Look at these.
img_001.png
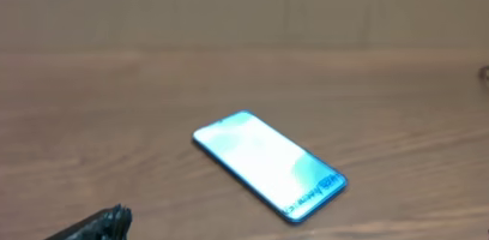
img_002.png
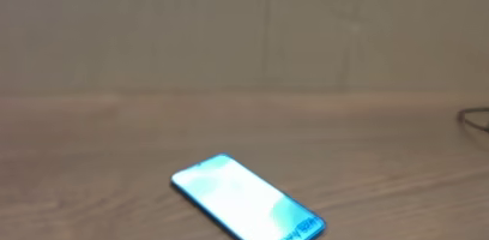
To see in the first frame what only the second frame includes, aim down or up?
up

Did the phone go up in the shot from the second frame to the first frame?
yes

